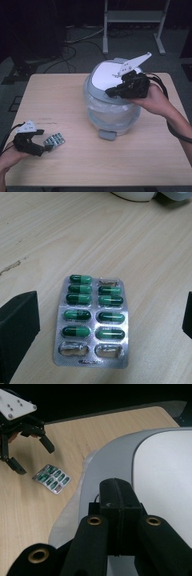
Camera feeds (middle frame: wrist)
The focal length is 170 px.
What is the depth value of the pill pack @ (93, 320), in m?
0.141 m
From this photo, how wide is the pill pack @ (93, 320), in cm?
5.8 cm
